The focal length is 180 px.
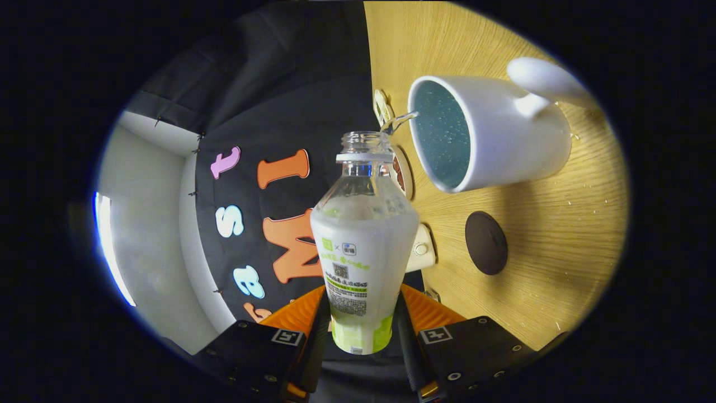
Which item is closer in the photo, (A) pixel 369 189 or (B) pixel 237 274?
(A) pixel 369 189

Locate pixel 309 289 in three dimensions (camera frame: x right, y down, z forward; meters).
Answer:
(-0.233, 0.402, 0.705)

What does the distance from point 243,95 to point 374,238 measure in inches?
52.17

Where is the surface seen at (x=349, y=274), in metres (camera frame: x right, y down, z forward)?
(-0.007, 0.039, 0.089)

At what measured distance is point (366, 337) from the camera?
4.27 inches

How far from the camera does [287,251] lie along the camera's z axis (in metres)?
0.72

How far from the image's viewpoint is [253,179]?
79.0 cm

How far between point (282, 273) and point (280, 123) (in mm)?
858

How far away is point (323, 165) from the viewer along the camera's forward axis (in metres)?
0.74

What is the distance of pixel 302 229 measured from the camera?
0.71 metres

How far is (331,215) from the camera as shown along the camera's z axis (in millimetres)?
85

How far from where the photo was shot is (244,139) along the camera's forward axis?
0.83m

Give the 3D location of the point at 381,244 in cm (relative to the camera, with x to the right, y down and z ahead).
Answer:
(0.8, 1.8, 8.1)

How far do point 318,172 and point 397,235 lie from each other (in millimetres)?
716

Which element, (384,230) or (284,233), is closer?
(384,230)

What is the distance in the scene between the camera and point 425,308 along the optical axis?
9.7 centimetres

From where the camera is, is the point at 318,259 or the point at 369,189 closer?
the point at 369,189

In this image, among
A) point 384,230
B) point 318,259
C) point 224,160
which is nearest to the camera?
point 384,230

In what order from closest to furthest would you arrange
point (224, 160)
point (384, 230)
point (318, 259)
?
point (384, 230)
point (318, 259)
point (224, 160)

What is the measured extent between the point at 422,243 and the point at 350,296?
1.140 ft

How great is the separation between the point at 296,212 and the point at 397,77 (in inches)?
26.81

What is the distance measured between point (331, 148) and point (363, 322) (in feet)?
2.50

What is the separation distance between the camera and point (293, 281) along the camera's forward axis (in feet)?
2.36
